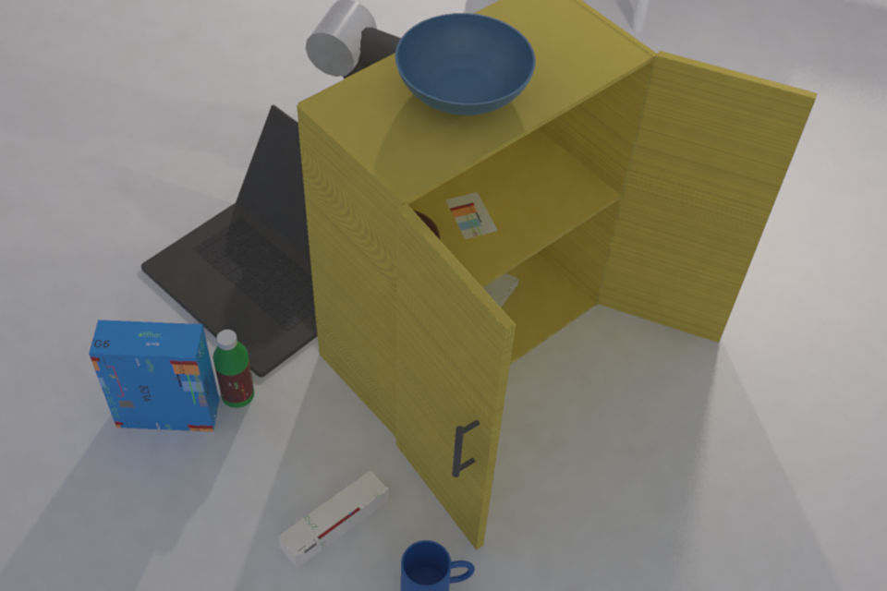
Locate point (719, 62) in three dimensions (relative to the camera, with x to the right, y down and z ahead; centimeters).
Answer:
(60.5, -51.2, 244.1)

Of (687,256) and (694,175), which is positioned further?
(687,256)

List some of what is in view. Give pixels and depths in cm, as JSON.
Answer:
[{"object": "bowl", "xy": [465, 63], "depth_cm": 152.6}, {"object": "bottle", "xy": [233, 370], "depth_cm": 176.4}]

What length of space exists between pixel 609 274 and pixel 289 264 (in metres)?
0.58

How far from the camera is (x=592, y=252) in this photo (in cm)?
192.8

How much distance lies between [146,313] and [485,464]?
2.516 ft

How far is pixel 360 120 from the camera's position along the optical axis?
1.46m

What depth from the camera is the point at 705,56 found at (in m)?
2.45

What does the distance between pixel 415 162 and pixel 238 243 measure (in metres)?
0.73

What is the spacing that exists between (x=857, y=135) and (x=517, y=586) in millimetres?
1252

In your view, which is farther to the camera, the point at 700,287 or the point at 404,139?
the point at 700,287

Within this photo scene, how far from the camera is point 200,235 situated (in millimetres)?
2062

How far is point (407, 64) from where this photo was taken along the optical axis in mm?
1487

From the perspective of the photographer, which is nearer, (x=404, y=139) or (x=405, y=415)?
(x=404, y=139)

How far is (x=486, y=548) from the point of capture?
1710 millimetres

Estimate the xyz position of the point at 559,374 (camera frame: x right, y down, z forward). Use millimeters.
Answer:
(200, 136, 1914)

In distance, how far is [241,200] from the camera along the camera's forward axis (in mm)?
2110

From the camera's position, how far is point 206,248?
6.704 feet
